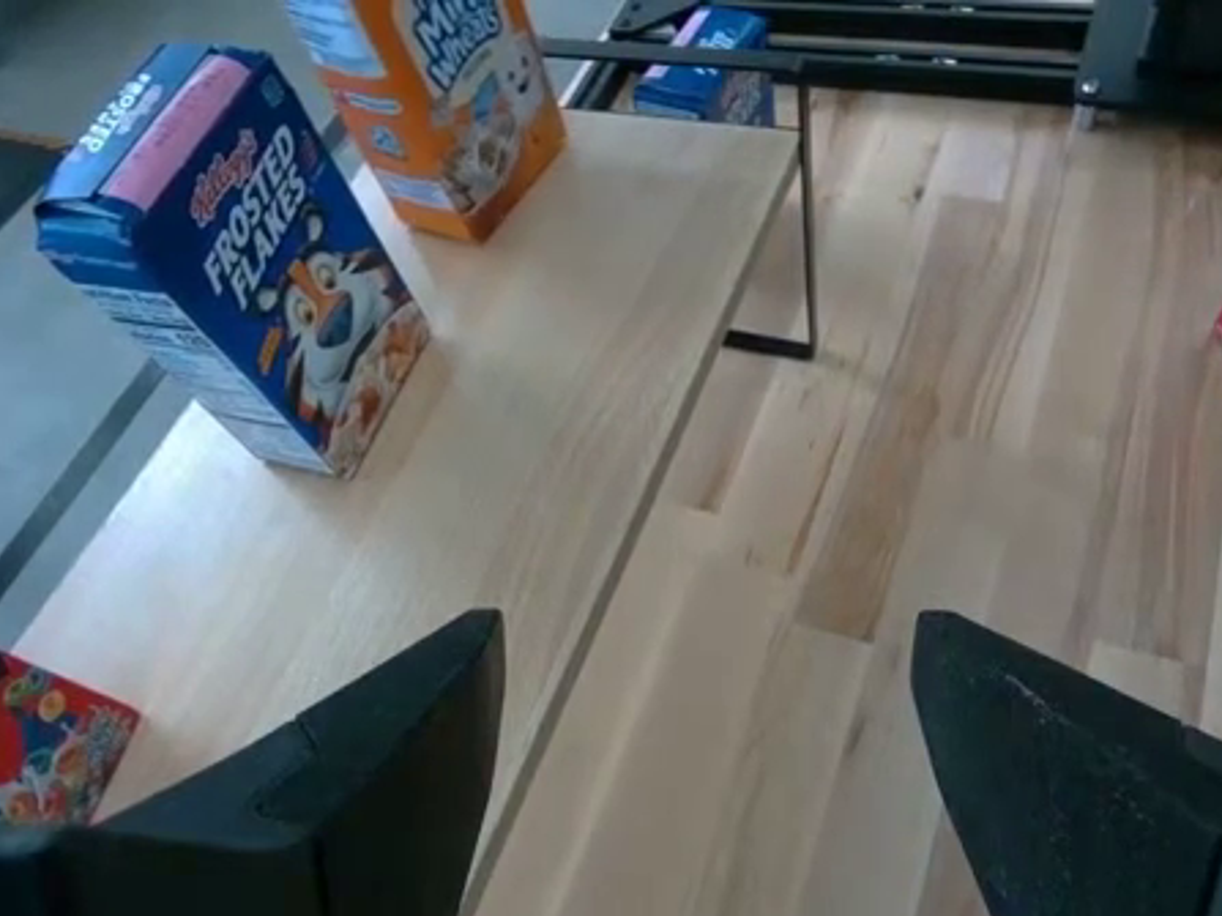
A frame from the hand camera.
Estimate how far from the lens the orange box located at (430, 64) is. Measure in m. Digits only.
0.310
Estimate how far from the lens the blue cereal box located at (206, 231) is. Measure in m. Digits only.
0.237
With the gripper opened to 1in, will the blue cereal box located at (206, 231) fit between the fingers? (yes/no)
no
